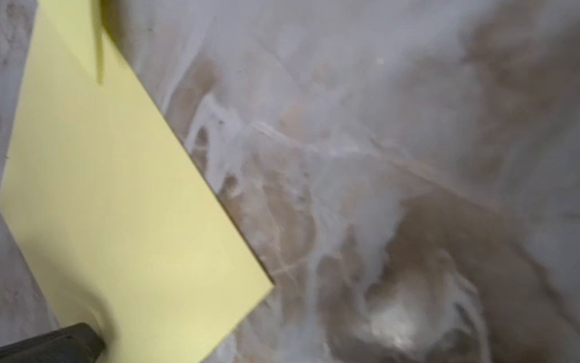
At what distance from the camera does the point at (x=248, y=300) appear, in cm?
12.0 cm from the camera.
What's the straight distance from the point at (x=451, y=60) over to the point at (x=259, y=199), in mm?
Roughly 61 mm.
